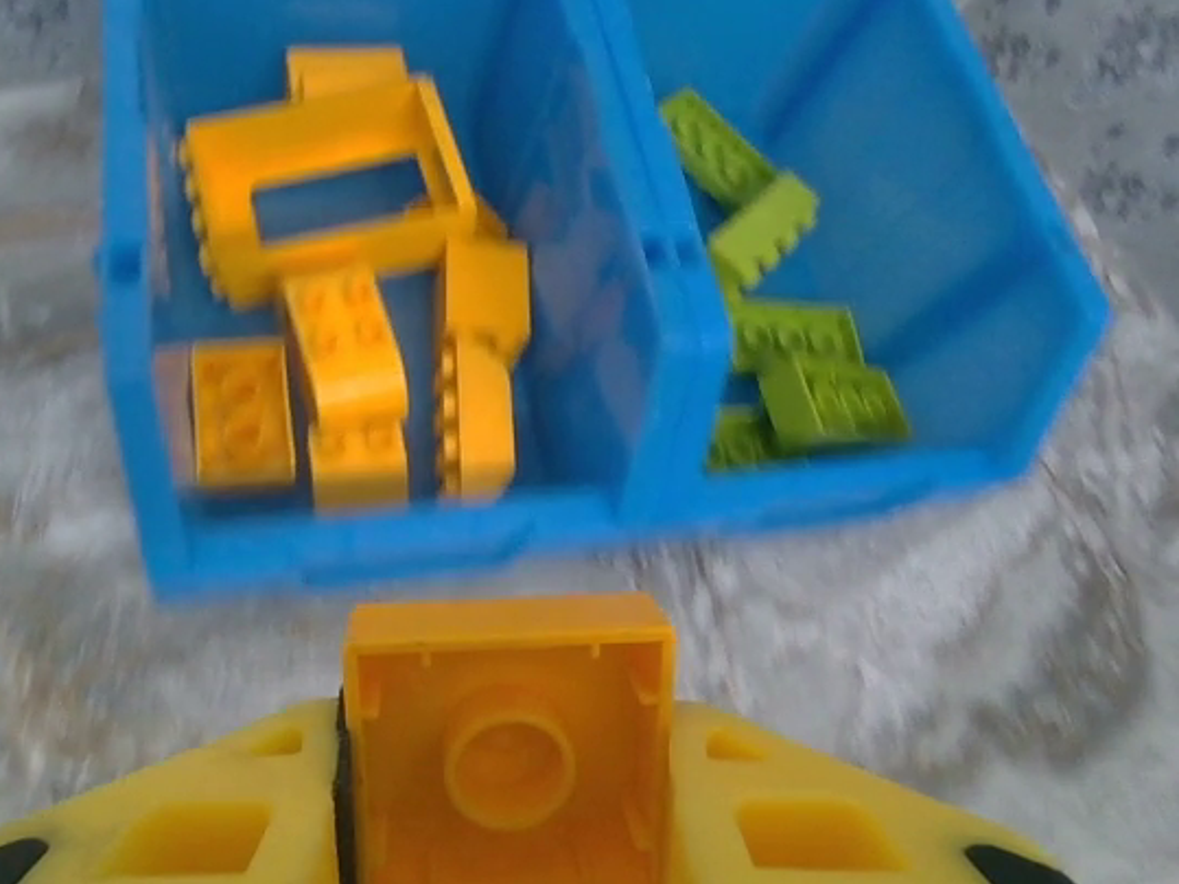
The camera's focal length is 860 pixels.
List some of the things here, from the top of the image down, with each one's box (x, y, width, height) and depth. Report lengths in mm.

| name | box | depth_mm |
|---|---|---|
| green toy brick | [661, 90, 113, 120] | 406 |
| green toy brick | [709, 173, 109, 118] | 363 |
| green toy brick | [728, 300, 136, 74] | 366 |
| green toy brick | [759, 357, 151, 94] | 319 |
| green toy brick | [709, 407, 70, 63] | 335 |

